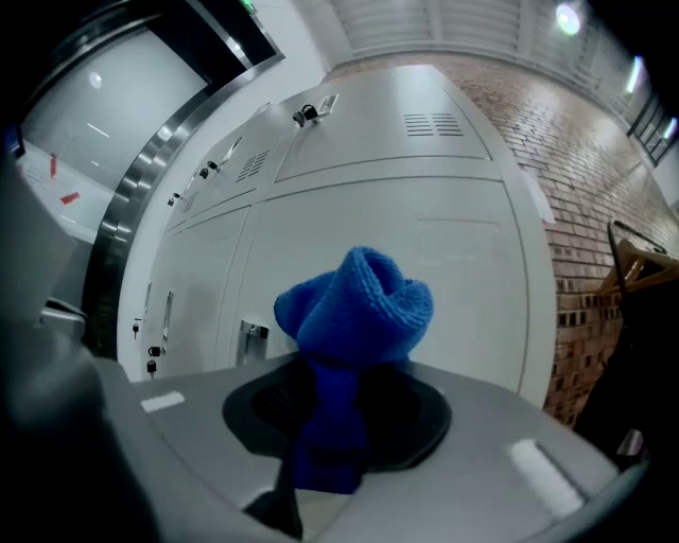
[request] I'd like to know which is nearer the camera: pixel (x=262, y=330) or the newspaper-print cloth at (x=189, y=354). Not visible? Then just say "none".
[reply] none
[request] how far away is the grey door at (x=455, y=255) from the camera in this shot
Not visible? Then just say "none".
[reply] approximately 4.0 inches
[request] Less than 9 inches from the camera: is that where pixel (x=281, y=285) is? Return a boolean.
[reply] true
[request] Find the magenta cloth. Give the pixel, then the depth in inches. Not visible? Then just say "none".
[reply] none
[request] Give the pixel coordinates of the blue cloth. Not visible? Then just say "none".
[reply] (x=357, y=319)
